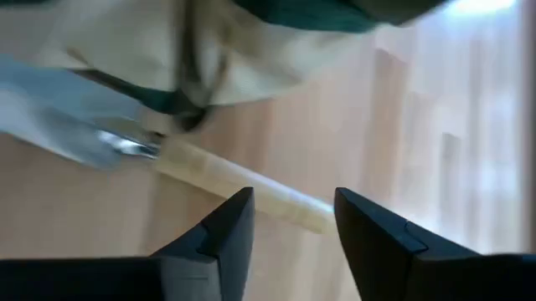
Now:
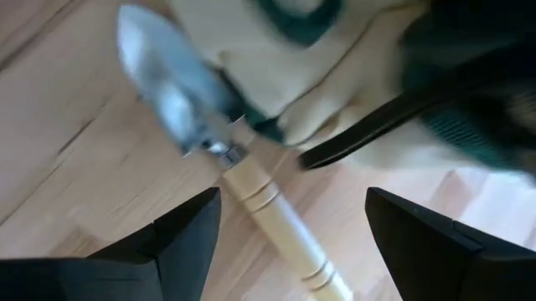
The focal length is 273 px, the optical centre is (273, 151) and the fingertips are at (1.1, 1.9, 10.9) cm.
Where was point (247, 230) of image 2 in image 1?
[211, 203]
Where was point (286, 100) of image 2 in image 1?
[165, 66]
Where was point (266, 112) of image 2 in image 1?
[160, 89]
